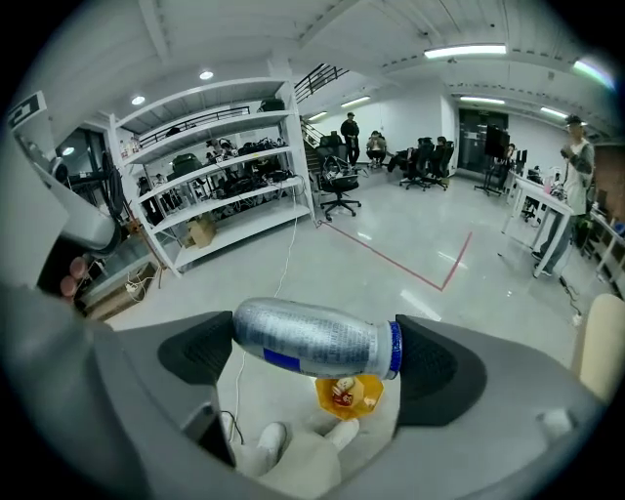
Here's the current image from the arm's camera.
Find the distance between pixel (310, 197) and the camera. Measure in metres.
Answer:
It's about 2.040 metres away.
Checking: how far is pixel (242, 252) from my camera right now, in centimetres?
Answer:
Maybe 171.0 centimetres.
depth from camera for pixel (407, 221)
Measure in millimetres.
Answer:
Its depth is about 1745 millimetres.
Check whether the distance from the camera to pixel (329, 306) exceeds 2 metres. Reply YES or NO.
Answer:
NO
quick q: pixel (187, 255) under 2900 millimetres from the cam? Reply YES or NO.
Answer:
YES
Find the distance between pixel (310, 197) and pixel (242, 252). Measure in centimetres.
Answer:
The distance is about 116.8 centimetres.
